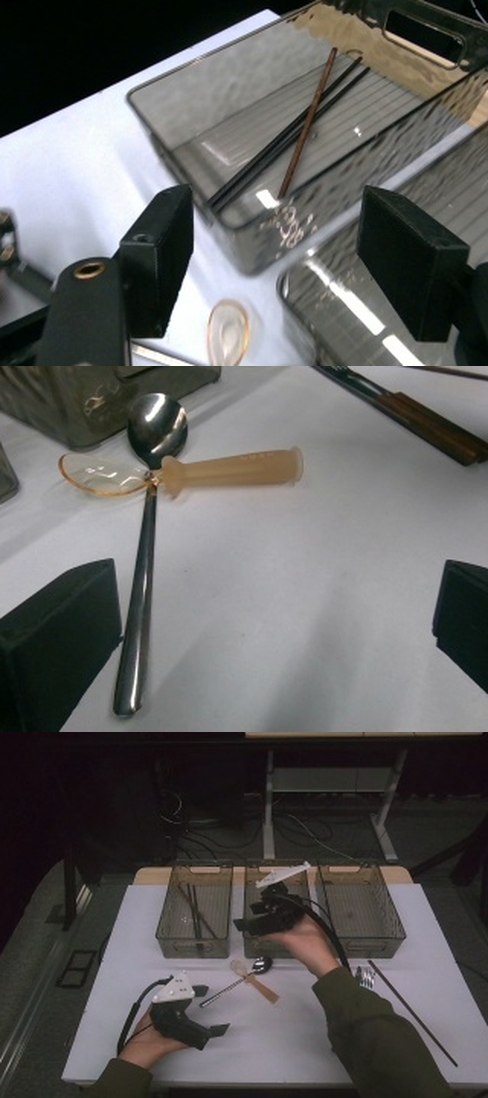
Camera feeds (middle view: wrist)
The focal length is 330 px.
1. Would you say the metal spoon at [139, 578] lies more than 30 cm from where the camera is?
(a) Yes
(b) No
b
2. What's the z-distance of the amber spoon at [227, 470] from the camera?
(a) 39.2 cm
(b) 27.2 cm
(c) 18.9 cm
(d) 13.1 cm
c
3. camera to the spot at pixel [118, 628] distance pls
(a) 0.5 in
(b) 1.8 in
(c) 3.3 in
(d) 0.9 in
c
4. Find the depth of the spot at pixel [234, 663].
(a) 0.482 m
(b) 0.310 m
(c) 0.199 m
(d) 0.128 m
d
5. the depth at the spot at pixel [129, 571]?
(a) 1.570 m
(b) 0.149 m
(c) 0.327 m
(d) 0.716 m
b
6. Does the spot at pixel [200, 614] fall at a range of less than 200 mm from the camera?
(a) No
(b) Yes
b
